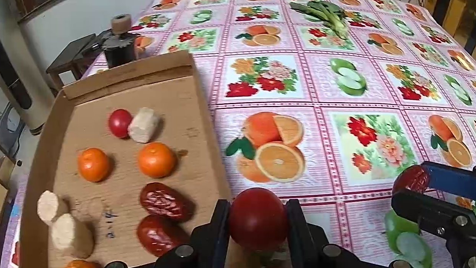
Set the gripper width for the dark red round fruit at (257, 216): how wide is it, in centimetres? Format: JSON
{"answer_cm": 2.7}
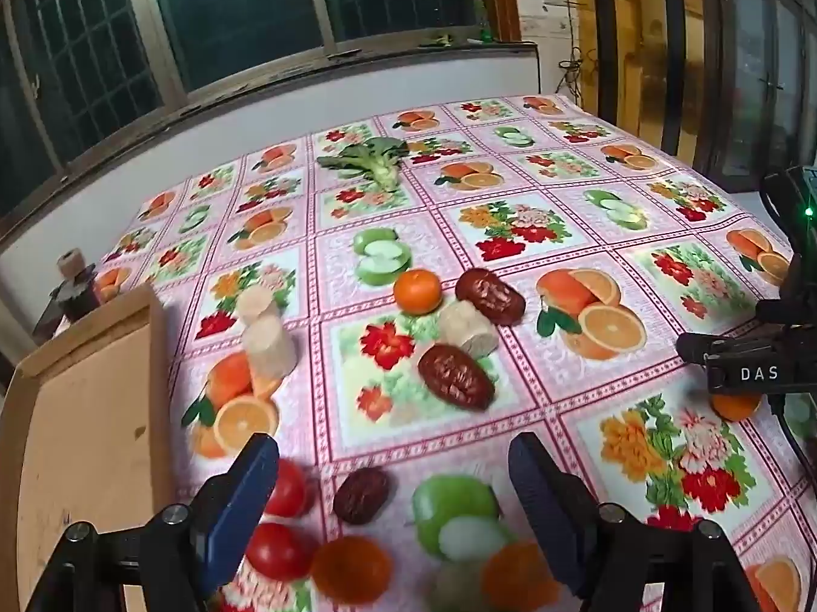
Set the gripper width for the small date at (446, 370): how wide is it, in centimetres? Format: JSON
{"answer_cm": 2.8}
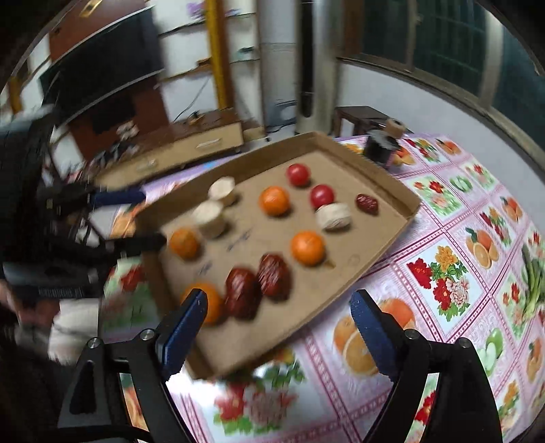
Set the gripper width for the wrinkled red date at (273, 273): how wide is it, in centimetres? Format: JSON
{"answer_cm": 3.0}
